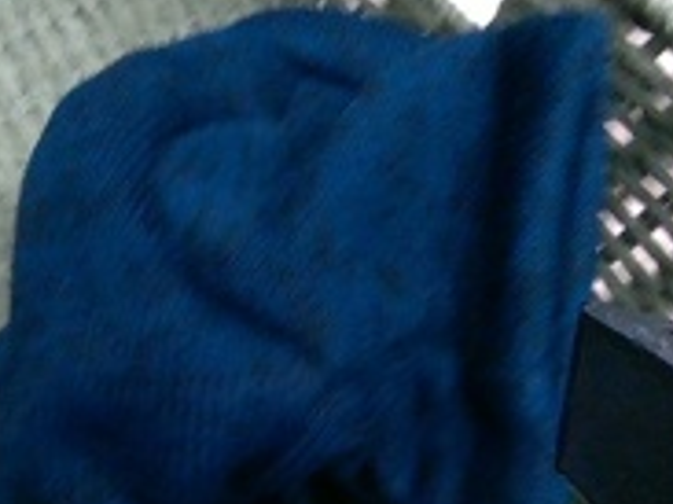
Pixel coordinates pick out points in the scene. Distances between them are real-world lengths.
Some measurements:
What's the straight distance from the point at (141,134) over to the point at (259,487)?
Approx. 7.5 centimetres
Which lies at a shorter distance from the camera: the point at (49,369) or the point at (251,104)?
The point at (49,369)
Are the camera and the point at (49,472) less than 25 centimetres apart? True or false?
True
I want to know how far the point at (196,358) is from the camera.
Approx. 14.3 centimetres
How far does the point at (259,487) lie from the point of view of this shot?
Approx. 14.6 centimetres
What's the depth of the point at (141,134) in this frame?
Approx. 16.4 centimetres
